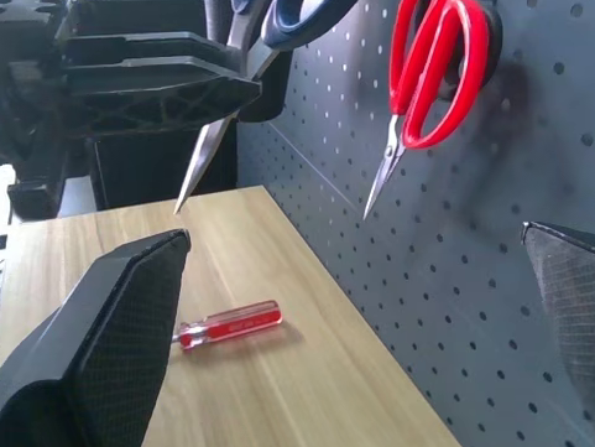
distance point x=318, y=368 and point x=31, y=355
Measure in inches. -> Approximately 13.1 in.
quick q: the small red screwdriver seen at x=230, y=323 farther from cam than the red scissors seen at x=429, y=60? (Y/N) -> Y.
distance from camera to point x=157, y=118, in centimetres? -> Approximately 18.0 cm.
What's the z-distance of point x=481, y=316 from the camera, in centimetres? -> Approximately 28.4 cm.
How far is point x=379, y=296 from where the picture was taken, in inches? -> Approximately 15.6 in.
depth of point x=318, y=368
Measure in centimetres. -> Approximately 37.9 cm.
